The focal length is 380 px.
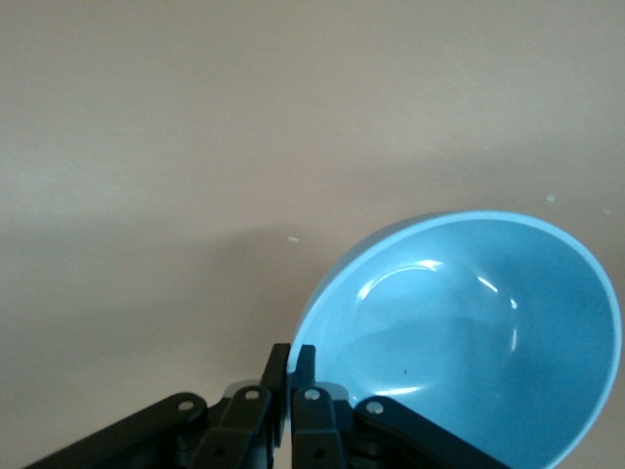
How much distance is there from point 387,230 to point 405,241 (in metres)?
0.03

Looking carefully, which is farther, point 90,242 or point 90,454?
point 90,242

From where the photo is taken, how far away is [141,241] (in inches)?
11.97

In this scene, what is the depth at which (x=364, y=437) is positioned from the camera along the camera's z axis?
0.351 feet

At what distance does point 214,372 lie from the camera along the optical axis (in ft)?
1.08

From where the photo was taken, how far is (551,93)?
1.047 ft

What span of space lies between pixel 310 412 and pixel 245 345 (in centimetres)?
23.1

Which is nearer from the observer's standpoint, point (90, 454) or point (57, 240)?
point (90, 454)

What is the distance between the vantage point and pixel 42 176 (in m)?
0.29

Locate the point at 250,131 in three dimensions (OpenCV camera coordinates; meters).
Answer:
(-0.051, -0.085, 0.299)

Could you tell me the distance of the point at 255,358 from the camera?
13.01 inches

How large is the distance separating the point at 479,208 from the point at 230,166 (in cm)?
21.5

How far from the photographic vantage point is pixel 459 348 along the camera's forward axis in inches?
7.22

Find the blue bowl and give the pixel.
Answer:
(469, 333)

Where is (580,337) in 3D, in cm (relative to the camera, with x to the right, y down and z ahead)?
(10.7, 4.0, 15.2)

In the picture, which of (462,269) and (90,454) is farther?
(462,269)

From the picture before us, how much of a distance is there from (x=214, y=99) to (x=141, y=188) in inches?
3.56

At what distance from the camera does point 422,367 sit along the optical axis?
0.608 ft
